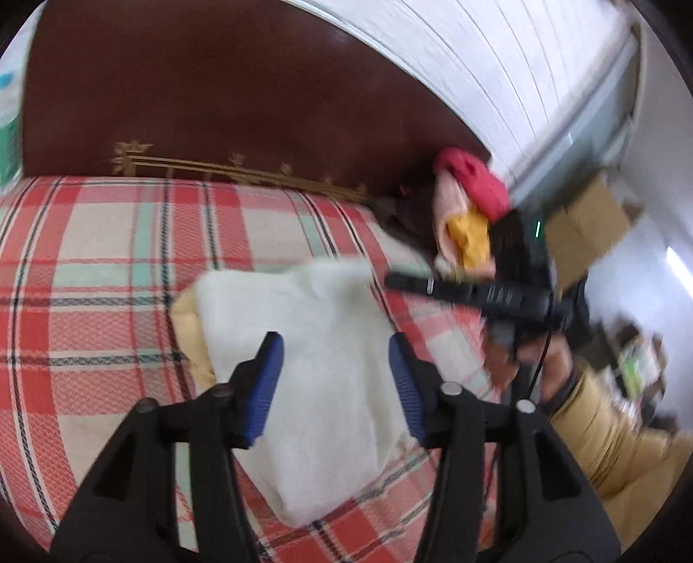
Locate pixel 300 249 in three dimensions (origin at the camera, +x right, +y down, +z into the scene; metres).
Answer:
(-0.042, -0.028, 0.304)

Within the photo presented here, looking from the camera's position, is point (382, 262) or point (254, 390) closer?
point (254, 390)

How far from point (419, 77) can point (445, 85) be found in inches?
2.42

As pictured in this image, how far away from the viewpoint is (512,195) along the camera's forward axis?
0.768 m

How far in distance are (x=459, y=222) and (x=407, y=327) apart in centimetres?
19.6

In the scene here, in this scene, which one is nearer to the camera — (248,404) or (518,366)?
(248,404)

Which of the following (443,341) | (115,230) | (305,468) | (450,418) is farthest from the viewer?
(443,341)

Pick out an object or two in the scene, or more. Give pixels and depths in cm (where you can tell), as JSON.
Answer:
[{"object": "plaid bedspread", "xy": [95, 277]}, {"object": "dark headboard", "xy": [208, 100], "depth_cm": 22.0}]

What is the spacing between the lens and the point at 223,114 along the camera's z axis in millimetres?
243

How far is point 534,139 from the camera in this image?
54.7cm

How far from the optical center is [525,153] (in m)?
0.590

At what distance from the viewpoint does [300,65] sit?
23.0 centimetres

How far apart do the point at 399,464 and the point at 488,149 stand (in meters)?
0.657

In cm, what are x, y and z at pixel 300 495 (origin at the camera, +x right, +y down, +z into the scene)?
(-2.4, 14.8, 13.1)

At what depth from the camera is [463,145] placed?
439 millimetres

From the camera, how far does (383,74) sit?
0.895 ft

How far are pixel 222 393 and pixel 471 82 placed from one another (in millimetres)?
545

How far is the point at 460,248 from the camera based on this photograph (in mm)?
413
